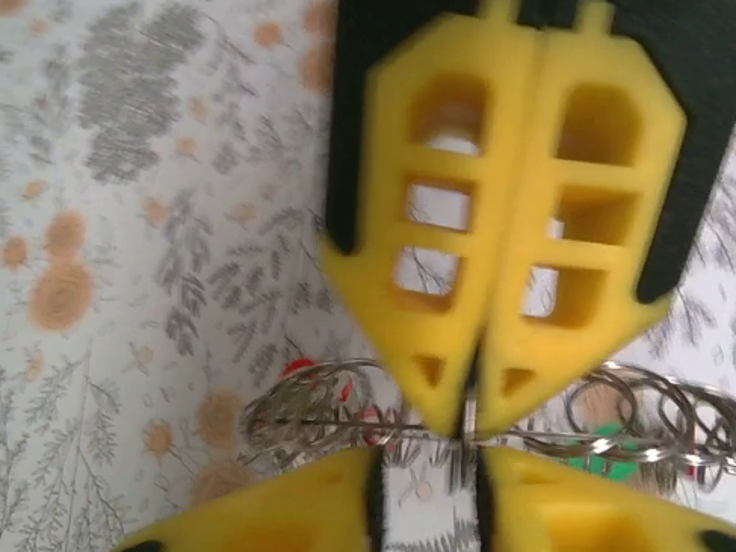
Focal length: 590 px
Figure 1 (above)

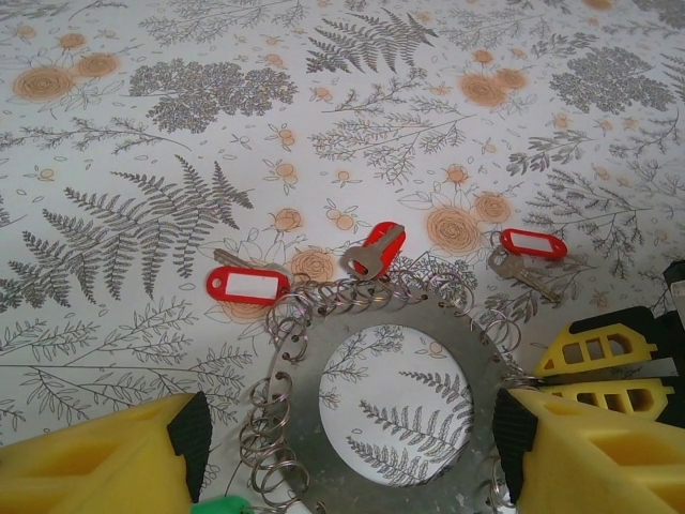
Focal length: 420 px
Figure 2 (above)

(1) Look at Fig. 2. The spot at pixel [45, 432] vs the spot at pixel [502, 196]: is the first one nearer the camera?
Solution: Yes
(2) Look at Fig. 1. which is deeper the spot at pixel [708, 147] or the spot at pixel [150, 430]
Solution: It's the spot at pixel [150, 430].
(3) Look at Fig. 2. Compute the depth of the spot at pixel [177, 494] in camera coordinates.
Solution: Approximately 7.7 cm.
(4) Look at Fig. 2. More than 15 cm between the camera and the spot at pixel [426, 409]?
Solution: Yes
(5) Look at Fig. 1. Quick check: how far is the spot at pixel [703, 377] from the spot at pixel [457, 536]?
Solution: That's roughly 13.3 cm.
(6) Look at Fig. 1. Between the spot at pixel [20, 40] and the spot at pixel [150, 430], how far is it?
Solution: Around 33.8 cm, point to point.
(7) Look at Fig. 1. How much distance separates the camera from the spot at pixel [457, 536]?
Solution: Roughly 26.8 cm.
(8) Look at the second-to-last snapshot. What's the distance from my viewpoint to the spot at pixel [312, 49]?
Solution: 38.0 cm from the camera.
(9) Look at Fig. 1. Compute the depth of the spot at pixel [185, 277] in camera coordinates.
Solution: That's 35.8 cm.
